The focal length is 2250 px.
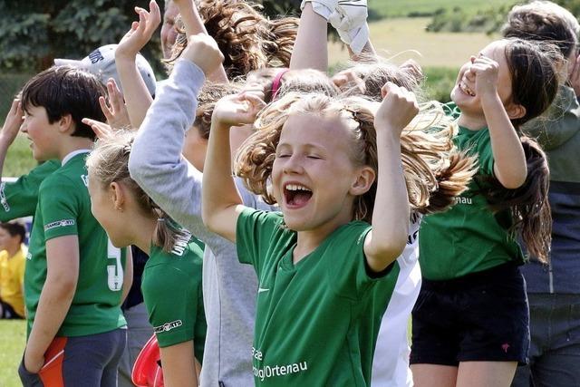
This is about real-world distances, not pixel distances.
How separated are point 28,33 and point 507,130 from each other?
3319 centimetres

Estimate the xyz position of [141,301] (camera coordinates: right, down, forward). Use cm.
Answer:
(-74, 54, 1118)

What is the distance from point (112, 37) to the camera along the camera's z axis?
3859 centimetres

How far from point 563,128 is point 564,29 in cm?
51

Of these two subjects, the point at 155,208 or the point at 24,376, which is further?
the point at 24,376

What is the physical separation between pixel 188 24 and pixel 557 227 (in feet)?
8.88

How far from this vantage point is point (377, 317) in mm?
5812

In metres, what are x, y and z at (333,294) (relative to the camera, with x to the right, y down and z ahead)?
(0.11, 0.25, 5.66)

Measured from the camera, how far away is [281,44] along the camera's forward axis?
9.63m

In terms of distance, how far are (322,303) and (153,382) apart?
2.52 m

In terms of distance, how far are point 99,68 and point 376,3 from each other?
199ft

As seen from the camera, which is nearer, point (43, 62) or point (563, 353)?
point (563, 353)

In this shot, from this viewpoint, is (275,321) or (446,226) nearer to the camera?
(275,321)

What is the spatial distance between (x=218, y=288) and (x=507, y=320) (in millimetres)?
2050

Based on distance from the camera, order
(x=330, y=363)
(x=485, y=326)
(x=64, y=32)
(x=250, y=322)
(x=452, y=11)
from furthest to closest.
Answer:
(x=452, y=11)
(x=64, y=32)
(x=485, y=326)
(x=250, y=322)
(x=330, y=363)

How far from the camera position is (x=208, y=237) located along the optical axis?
22.5 ft

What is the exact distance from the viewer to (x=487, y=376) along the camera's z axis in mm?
8437

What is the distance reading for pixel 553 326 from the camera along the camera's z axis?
31.9ft

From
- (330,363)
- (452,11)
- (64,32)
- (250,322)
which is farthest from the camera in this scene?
(452,11)

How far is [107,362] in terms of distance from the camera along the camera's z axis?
31.5 feet

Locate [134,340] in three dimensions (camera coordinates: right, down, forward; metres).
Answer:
(-0.77, 0.73, 11.17)

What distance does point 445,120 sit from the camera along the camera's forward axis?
675cm

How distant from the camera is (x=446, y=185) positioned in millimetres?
6492
